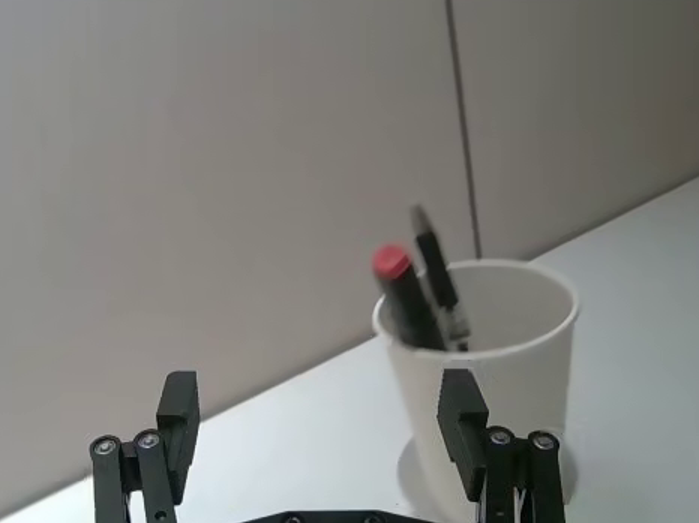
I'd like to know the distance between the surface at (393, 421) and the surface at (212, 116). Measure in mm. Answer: 227 millimeters.
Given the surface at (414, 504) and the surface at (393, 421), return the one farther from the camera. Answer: The surface at (393, 421).
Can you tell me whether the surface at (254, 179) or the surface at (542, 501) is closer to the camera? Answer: The surface at (542, 501).
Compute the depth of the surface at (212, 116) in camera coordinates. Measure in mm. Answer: 372 millimeters.
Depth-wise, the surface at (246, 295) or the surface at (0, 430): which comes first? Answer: The surface at (0, 430).
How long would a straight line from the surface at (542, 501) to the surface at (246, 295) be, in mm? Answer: 303 millimeters.
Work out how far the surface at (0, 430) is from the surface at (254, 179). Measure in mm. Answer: 228 millimeters.
